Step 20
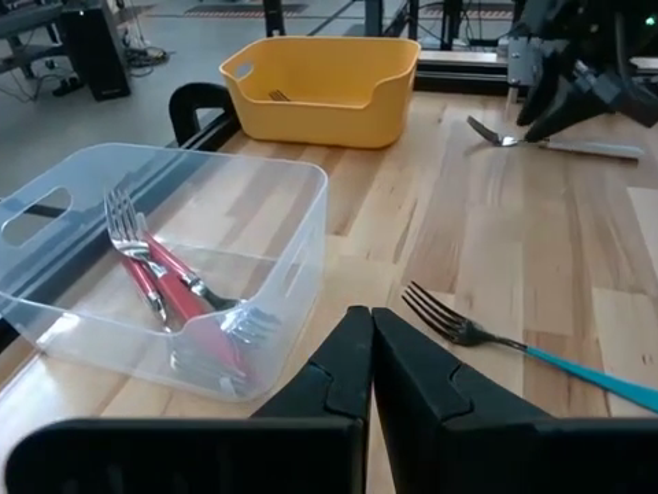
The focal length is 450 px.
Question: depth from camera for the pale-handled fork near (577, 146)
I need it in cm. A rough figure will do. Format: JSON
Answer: {"value_cm": 45}

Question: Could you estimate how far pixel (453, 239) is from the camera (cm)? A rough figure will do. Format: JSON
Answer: {"value_cm": 35}

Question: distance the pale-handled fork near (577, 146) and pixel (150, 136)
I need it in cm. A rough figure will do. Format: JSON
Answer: {"value_cm": 256}

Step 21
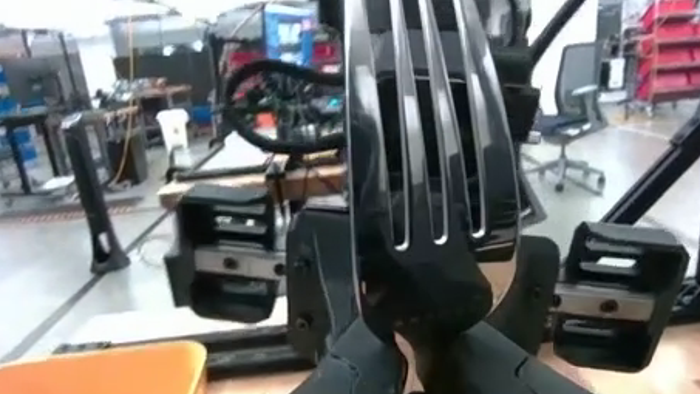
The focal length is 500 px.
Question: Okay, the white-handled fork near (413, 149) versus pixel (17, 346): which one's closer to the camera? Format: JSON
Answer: {"value": "white-handled fork near (413, 149)"}

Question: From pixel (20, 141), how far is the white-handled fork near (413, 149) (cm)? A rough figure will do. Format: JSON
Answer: {"value_cm": 633}

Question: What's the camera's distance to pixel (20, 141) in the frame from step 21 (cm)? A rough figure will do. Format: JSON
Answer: {"value_cm": 537}

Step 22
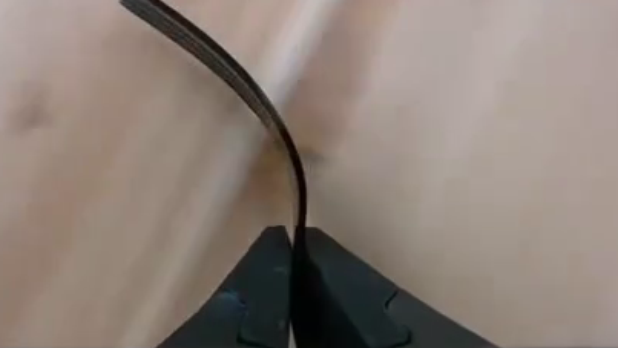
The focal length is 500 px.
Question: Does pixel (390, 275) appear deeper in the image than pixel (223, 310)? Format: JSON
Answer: {"value": true}

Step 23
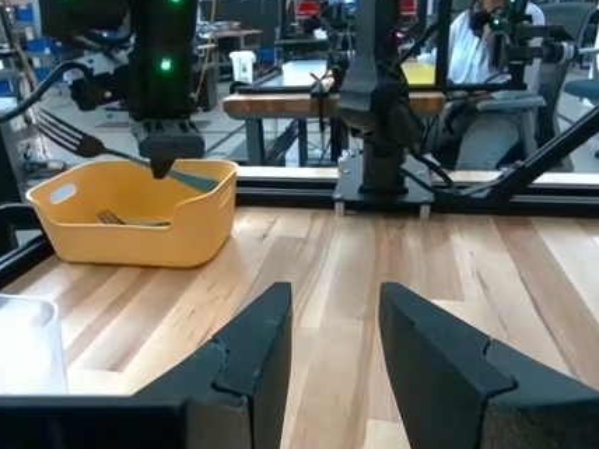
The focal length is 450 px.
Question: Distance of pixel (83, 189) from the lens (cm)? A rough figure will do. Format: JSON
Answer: {"value_cm": 55}

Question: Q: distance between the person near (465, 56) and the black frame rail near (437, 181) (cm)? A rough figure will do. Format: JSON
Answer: {"value_cm": 146}

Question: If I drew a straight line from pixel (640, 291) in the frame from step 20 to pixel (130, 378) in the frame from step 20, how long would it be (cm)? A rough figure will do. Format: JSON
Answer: {"value_cm": 33}

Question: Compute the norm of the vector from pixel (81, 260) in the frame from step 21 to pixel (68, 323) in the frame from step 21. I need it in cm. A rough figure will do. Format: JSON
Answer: {"value_cm": 108}

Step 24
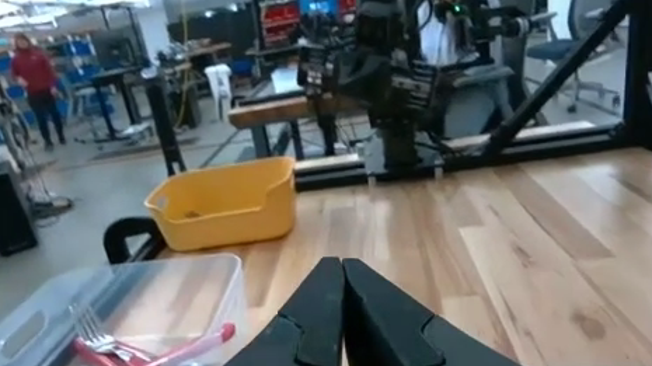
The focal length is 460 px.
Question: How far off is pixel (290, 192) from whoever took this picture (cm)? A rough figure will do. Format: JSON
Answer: {"value_cm": 62}

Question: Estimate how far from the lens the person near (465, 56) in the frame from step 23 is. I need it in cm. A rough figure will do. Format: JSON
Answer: {"value_cm": 184}

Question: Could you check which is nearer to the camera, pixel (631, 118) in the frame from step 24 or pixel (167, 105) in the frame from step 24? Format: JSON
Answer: {"value": "pixel (631, 118) in the frame from step 24"}

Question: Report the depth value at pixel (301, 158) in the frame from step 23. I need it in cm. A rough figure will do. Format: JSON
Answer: {"value_cm": 274}

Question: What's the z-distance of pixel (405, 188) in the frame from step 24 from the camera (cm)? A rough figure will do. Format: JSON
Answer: {"value_cm": 72}

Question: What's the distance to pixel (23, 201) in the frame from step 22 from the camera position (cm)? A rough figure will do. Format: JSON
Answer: {"value_cm": 10}

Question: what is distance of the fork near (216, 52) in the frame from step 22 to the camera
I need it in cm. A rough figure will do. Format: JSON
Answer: {"value_cm": 11}

